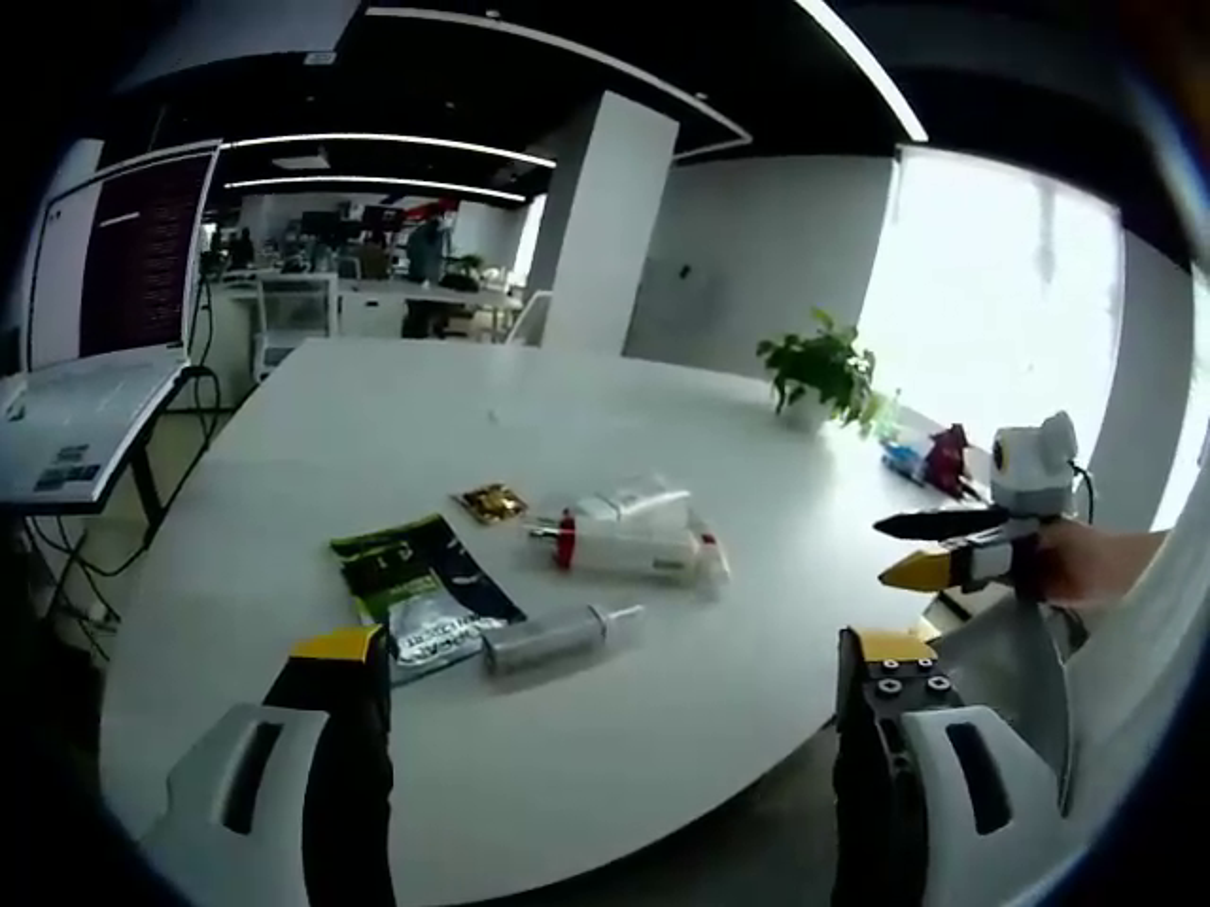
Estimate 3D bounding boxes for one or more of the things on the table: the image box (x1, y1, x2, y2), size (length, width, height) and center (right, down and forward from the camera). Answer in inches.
- gray cylindrical tube: [482, 605, 643, 675]; [5.0, 1.1, 1.1]; [-1.0, 5.2, 10.4] in

